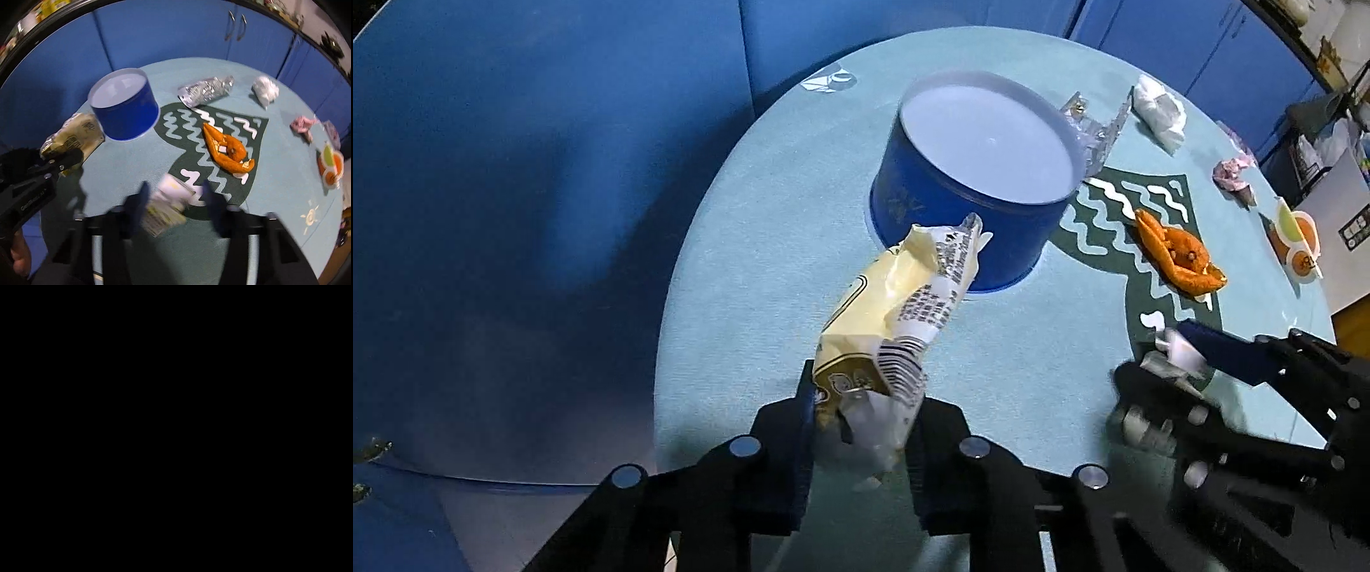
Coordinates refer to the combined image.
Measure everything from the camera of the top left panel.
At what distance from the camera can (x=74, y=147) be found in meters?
0.111

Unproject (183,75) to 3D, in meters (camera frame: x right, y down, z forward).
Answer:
(0.014, -0.119, 0.194)

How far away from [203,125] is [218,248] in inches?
4.75

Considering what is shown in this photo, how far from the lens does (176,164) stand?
0.126m

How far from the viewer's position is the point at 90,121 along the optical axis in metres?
0.114

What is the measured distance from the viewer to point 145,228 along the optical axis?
10.0cm

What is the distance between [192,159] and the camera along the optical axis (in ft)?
0.420

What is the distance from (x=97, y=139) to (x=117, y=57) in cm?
18.6

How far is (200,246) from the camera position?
0.091m

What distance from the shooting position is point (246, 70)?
0.209 m

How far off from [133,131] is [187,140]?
5.6cm

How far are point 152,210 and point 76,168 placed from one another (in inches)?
3.92

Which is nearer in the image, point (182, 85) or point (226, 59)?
point (182, 85)

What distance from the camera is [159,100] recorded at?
0.547 feet

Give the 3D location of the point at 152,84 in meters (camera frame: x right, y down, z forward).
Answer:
(-0.035, -0.097, 0.184)

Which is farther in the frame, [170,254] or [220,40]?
[220,40]

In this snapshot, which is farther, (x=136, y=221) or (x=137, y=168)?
(x=137, y=168)
